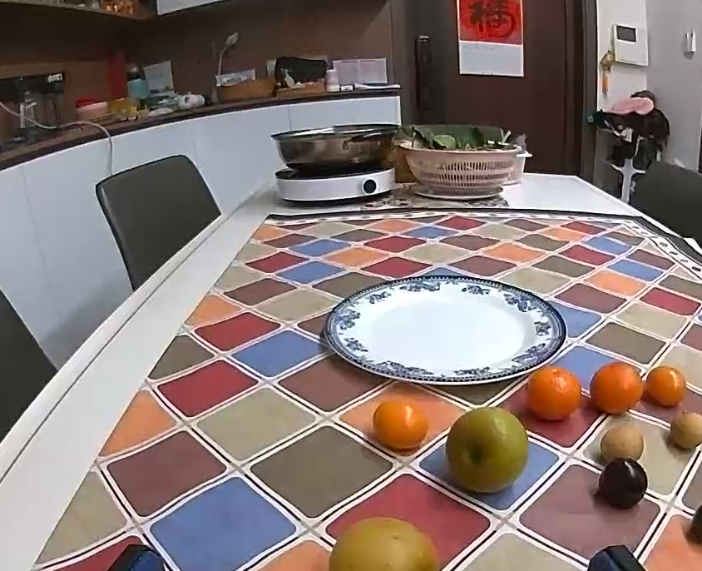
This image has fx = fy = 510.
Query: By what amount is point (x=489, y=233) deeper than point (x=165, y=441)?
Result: Approximately 428 mm.
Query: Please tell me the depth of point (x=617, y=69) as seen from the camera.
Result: Approximately 2157 mm.
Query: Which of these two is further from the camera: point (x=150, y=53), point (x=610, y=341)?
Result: Point (x=150, y=53).
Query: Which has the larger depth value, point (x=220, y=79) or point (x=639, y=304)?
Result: Point (x=220, y=79).
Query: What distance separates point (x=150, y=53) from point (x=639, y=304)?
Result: Approximately 2497 mm.
